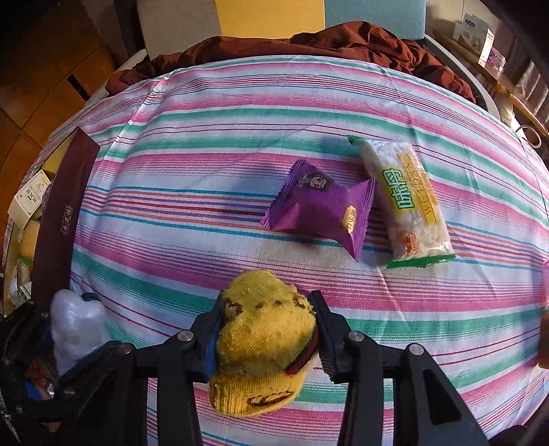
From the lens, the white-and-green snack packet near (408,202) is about 11 centimetres away.
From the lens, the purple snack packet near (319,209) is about 11 centimetres away.
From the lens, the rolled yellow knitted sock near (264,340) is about 8 centimetres away.
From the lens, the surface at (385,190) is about 12 centimetres away.
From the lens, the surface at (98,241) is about 15 centimetres away.
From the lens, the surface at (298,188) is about 12 centimetres away.
